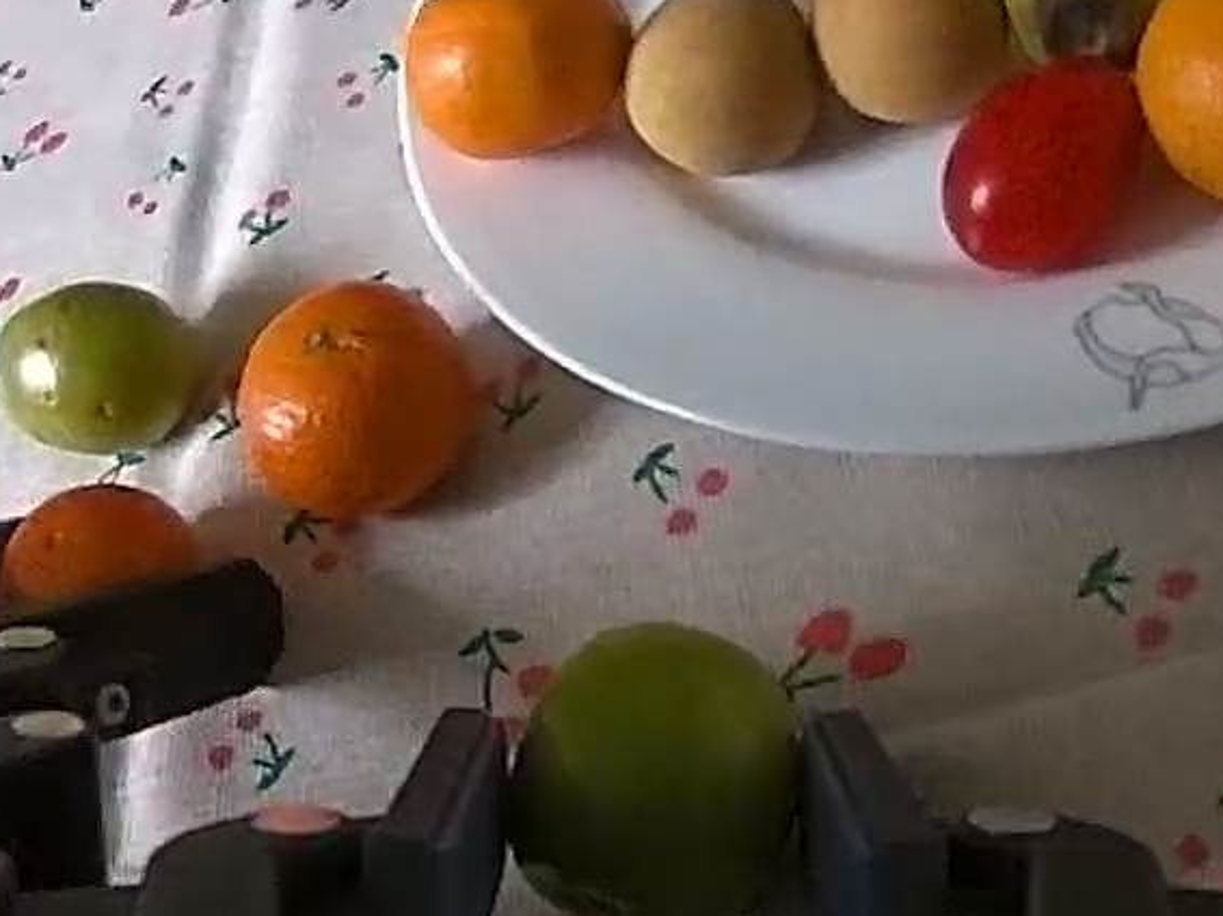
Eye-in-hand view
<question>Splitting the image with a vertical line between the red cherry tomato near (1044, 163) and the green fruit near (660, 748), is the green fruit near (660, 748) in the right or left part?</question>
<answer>Left</answer>
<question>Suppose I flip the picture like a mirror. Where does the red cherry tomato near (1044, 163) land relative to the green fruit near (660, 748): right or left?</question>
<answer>Left</answer>
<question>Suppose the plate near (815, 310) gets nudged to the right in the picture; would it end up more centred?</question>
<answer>No</answer>
